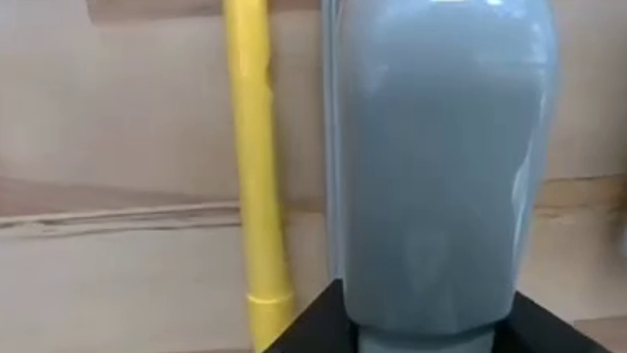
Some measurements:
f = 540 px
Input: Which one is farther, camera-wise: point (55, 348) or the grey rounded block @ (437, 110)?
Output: Point (55, 348), I'd say.
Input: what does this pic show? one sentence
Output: A close-up from above of a smooth grey rounded object and a slim yellow stick on a light wooden surface.
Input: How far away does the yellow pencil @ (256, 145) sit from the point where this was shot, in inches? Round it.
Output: Around 5 in.
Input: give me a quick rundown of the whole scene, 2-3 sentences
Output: A large glossy grey object with rounded edges fills much of the right half of the view, with black parts around its lower end. To its left, a thin yellow stick-like object lies on a pale wooden surface. The wood has darker grain lines running across it.
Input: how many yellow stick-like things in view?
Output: There is one.
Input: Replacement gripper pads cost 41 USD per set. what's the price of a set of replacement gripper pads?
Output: A set costs 41 USD.
